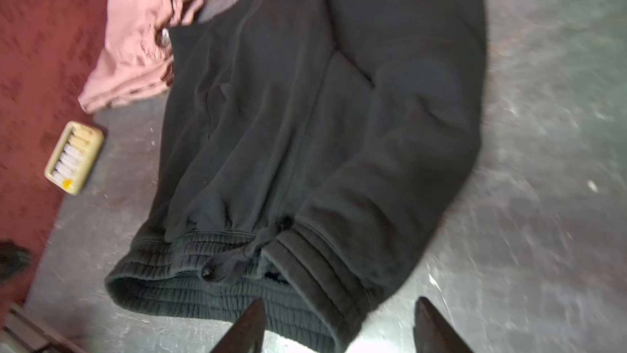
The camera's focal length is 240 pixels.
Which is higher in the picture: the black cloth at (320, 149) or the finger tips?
the black cloth at (320, 149)
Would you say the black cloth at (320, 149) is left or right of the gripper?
left
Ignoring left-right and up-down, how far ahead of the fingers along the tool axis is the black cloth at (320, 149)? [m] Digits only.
0.185
